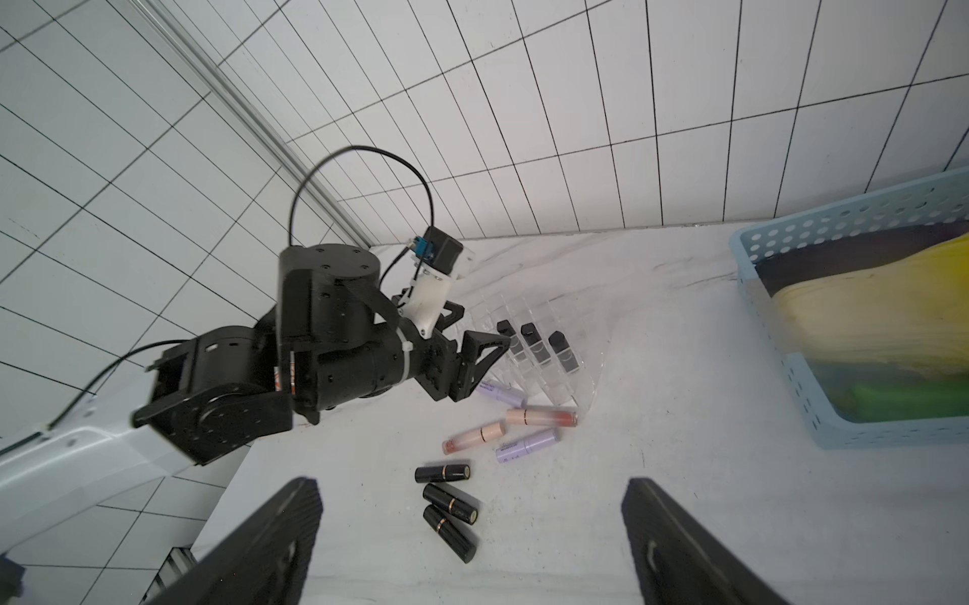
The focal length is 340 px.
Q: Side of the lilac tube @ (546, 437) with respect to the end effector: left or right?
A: right
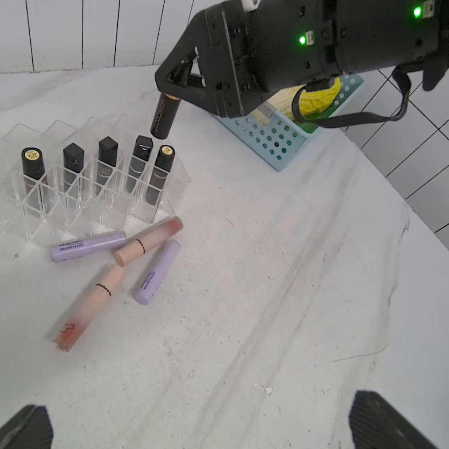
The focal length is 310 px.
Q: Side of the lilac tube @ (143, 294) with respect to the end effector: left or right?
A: left
